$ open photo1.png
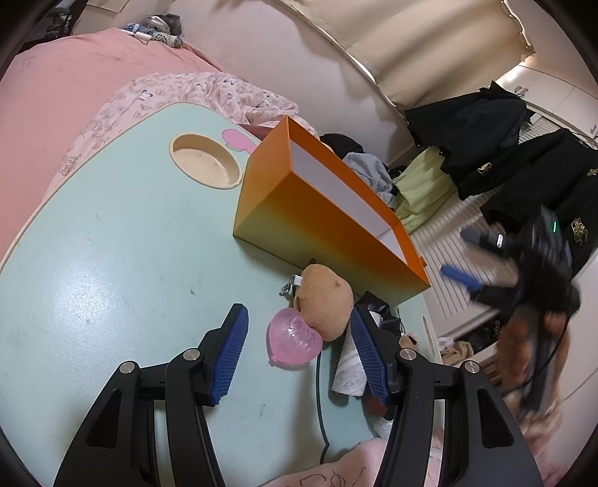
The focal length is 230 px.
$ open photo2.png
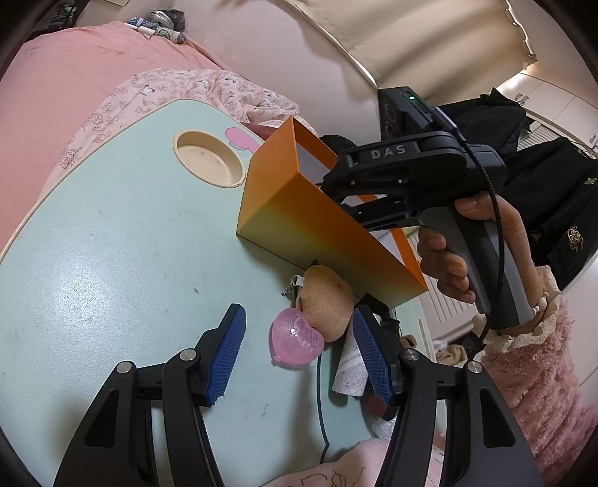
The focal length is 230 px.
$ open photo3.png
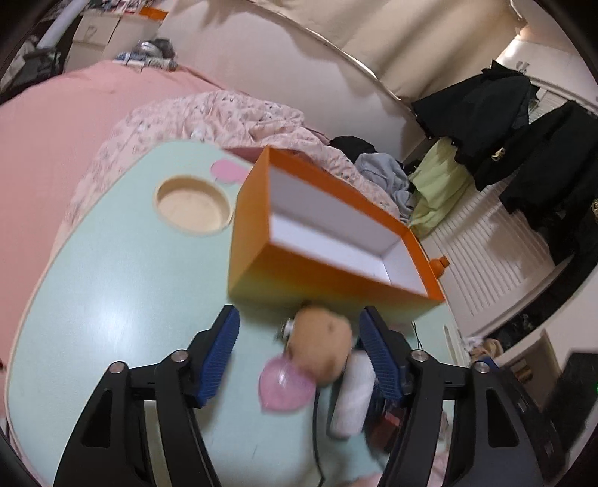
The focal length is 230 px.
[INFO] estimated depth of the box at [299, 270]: 0.145 m.
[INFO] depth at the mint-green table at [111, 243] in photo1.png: 0.095 m.
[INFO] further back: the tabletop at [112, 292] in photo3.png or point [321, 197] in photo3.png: Point [321, 197] in photo3.png.
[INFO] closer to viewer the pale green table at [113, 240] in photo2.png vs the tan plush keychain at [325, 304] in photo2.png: The pale green table.
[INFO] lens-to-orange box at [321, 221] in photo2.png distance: 0.162 m.
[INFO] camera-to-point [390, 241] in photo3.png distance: 0.315 m.
